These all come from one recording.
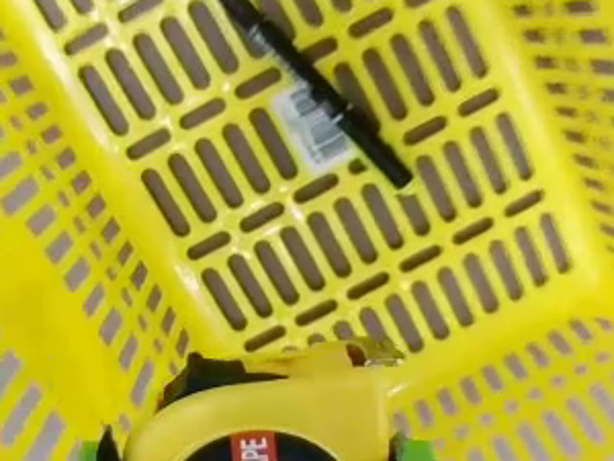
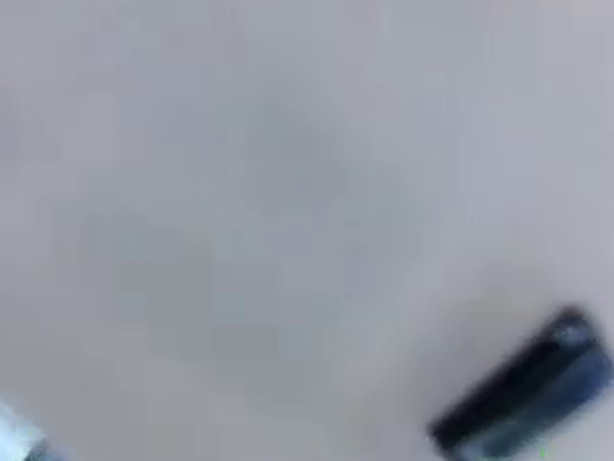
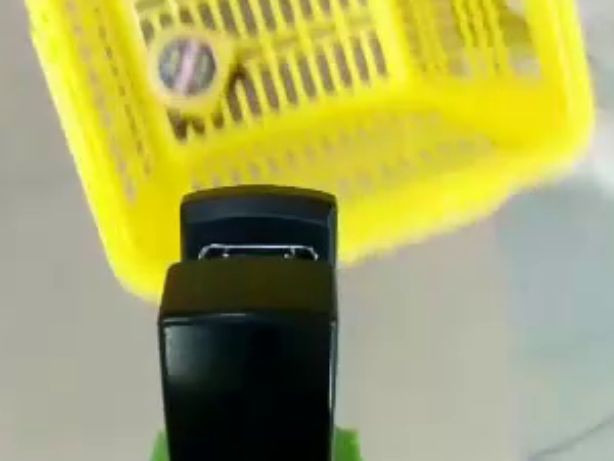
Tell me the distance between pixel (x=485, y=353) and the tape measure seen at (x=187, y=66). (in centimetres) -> 33.1 cm.
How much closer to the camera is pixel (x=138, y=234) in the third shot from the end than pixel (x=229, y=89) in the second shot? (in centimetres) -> 6.8 cm.
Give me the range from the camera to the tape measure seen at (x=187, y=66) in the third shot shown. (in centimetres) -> 47.6 cm.
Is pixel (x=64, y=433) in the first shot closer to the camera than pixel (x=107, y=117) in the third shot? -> Yep.
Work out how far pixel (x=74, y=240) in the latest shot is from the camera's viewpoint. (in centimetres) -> 51.4 cm.
